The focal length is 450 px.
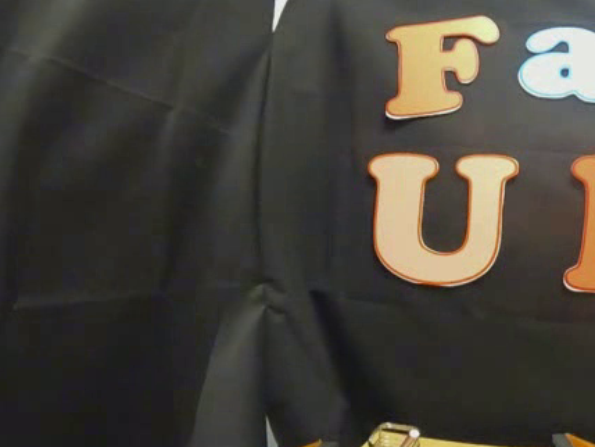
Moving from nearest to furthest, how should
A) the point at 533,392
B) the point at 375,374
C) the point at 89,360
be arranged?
the point at 89,360, the point at 533,392, the point at 375,374

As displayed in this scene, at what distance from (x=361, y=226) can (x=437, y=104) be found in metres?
0.336

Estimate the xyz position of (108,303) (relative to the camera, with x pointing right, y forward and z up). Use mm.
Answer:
(-292, 618, -124)

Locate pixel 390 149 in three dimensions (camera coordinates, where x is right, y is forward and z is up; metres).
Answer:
(0.190, 0.912, 0.179)

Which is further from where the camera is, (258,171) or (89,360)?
(258,171)

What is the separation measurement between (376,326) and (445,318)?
150 mm

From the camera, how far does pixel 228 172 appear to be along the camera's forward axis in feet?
2.871

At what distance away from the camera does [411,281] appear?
2.793 ft

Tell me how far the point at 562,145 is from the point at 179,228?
733mm

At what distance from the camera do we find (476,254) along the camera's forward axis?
79.0 centimetres

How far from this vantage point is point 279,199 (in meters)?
0.973

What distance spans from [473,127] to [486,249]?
0.287 metres

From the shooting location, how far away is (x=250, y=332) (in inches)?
34.67

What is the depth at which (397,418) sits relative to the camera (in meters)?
0.842

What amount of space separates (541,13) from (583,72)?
0.208 m

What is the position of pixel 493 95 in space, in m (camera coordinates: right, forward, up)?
(0.385, 0.818, 0.311)

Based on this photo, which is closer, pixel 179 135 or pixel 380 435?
pixel 380 435

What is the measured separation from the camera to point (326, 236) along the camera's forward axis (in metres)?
0.959

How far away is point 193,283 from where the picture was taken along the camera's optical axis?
0.778 m

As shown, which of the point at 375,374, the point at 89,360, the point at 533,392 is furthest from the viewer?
the point at 375,374

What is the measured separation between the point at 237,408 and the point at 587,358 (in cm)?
69.2

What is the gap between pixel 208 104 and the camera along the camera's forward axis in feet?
2.688
